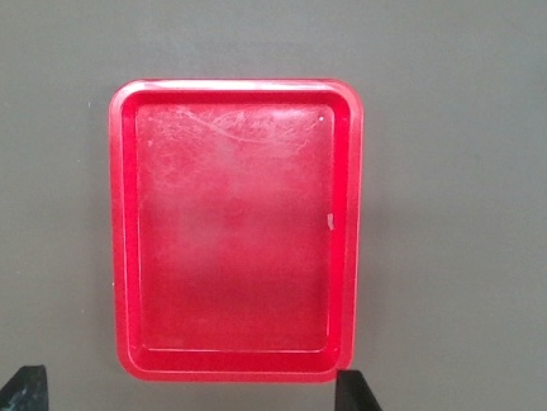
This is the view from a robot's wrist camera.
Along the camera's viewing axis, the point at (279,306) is 57.1 cm out.
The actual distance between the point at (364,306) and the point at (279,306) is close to 9.8 cm.
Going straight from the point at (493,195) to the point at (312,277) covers 22.1 cm.
